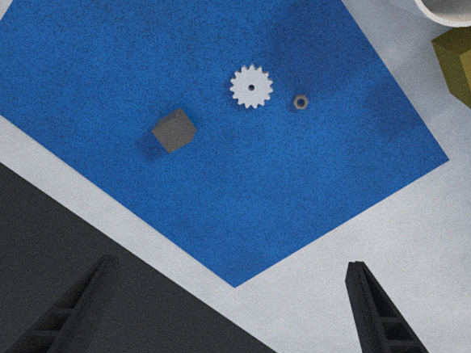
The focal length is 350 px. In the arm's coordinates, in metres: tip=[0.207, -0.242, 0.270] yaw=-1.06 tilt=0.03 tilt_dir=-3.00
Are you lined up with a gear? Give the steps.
Gear: pixel (251, 79)
Spot straight below the gripper: (257, 72)
Offset right in the picture ~ -0.006 m
Offset up in the picture ~ -0.007 m
Picture right, in the arm's axes = (cos(yaw), sin(yaw)) = (cos(-1.06), sin(-1.06)) = (0.489, -0.872)
Picture up, in the arm's axes = (-sin(yaw), cos(yaw)) = (0.872, 0.489)
Move = offset right * picture right + offset up * picture up = -0.006 * (0.489, -0.872) + (-0.007) * (0.872, 0.489) = (-0.009, 0.002) m
New position = tip + move = (0.207, -0.242) + (-0.009, 0.002) = (0.198, -0.240) m
Length of the move = sqrt((-0.009)**2 + 0.002**2) = 0.009 m
Lined up (within 0.02 m)? 0.009 < 0.02, so yes
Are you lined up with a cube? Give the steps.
Cube: pixel (174, 130)
Spot straight below the gripper: (257, 72)
Offset right in the picture ~ -0.080 m
Offset up in the picture ~ -0.051 m
Picture right, in the arm's axes = (cos(yaw), sin(yaw)) = (cos(-1.06), sin(-1.06)) = (0.489, -0.872)
Picture up, in the arm's axes = (-sin(yaw), cos(yaw)) = (0.872, 0.489)
Move = offset right * picture right + offset up * picture up = -0.080 * (0.489, -0.872) + (-0.051) * (0.872, 0.489) = (-0.084, 0.045) m
New position = tip + move = (0.207, -0.242) + (-0.084, 0.045) = (0.123, -0.197) m
Length of the move = sqrt((-0.084)**2 + 0.045**2) = 0.095 m
Lined up (within 0.02 m)? 0.095 >= 0.02, so no
